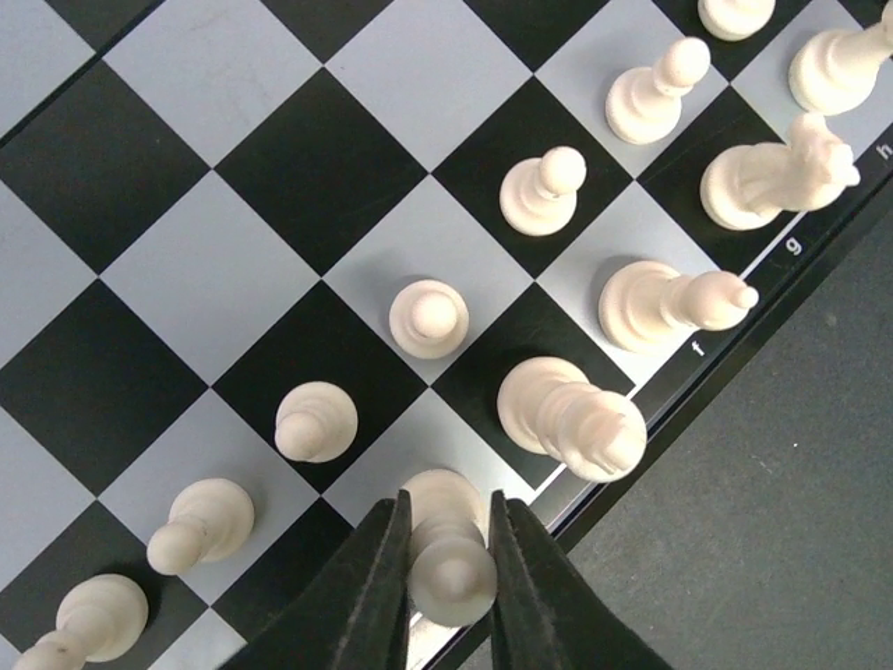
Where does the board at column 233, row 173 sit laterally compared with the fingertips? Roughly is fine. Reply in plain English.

To be in line with the board, the fingertips should slide 45 mm left.

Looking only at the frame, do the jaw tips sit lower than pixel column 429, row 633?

No.

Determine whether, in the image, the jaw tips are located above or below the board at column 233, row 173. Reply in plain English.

In the image, the jaw tips are below the board at column 233, row 173.

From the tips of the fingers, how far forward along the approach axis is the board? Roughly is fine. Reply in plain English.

The remaining forward travel before the fingers are even with the board is 42 mm.

